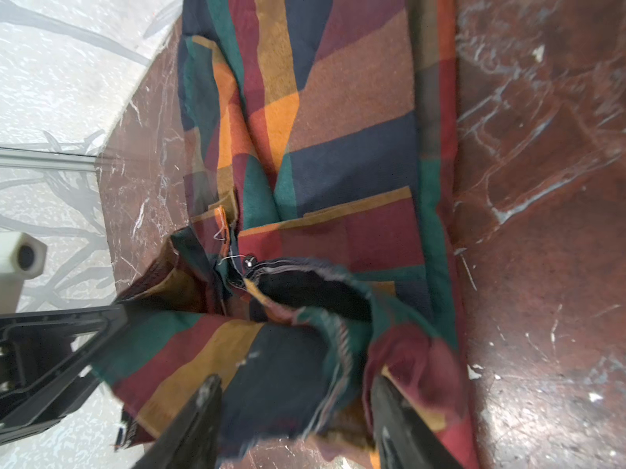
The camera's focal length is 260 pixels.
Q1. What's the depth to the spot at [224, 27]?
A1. 9.8 in

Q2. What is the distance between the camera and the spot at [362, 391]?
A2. 4.9 in

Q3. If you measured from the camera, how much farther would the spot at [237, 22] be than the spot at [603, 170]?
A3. 4.3 in

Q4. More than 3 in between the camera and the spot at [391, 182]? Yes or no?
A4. Yes

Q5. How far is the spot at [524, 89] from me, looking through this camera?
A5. 5.6 in

